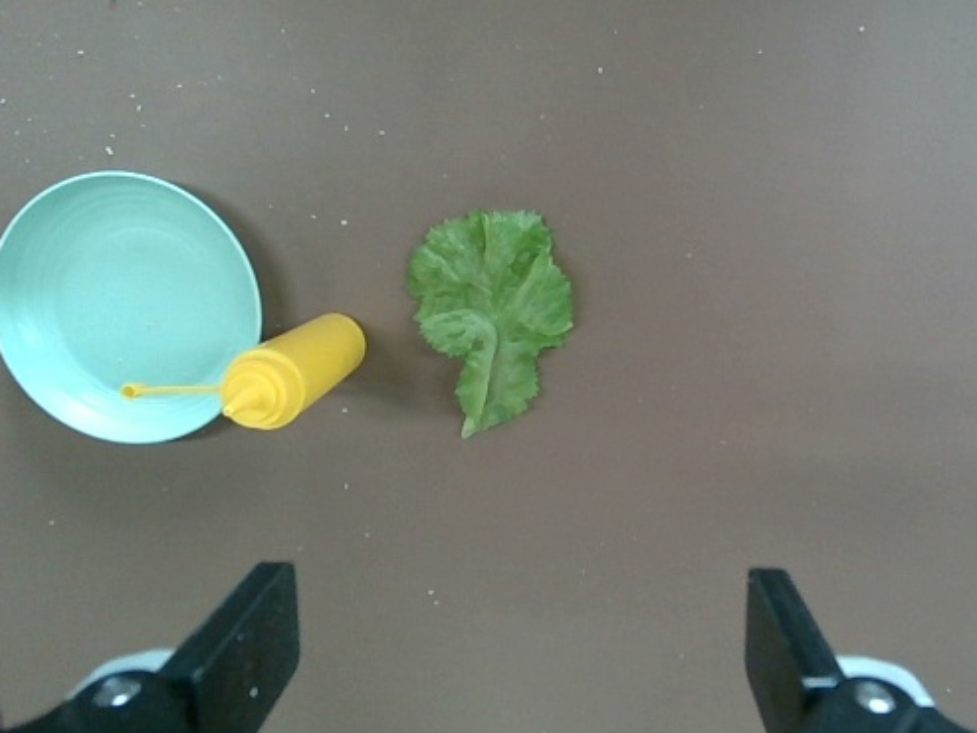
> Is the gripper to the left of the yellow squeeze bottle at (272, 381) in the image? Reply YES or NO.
NO
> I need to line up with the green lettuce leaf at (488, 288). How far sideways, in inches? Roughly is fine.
left: 2 in
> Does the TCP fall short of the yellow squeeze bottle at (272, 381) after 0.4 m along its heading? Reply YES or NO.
NO
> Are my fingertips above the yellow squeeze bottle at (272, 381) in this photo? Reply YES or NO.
NO
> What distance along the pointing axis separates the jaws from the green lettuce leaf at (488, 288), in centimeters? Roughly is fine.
40 cm
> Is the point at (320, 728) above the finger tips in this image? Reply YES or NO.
NO
